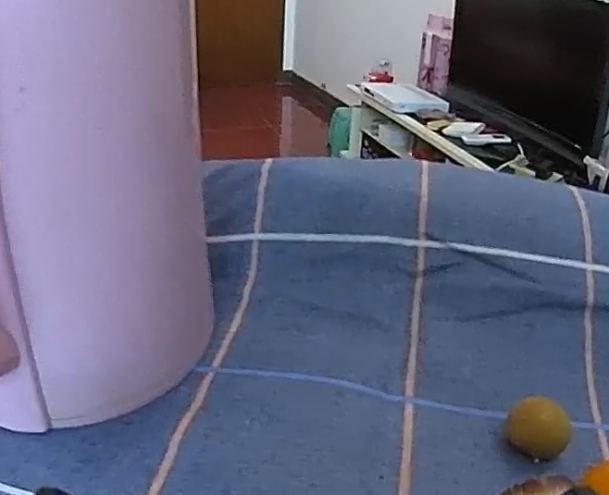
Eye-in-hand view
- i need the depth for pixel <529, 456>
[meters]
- 0.205 m.
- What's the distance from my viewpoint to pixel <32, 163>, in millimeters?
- 165 mm.
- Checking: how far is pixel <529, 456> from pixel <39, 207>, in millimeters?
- 207 mm.
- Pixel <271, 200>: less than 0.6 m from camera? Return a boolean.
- True
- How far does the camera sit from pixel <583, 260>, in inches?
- 10.6 in.
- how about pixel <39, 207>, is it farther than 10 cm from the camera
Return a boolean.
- True
